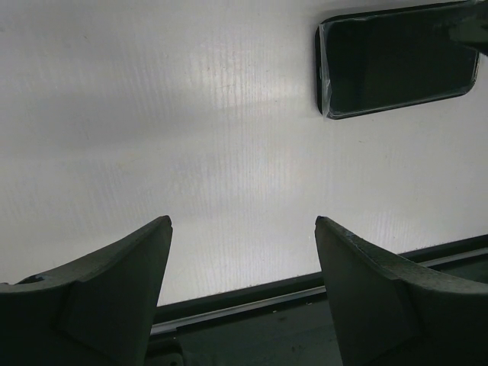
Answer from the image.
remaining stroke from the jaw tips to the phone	14.5 cm
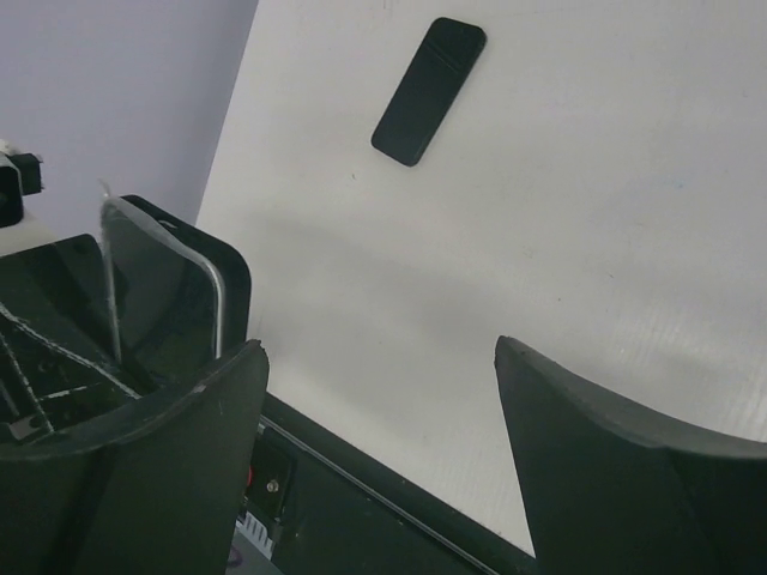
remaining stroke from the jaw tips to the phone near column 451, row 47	40.3 cm
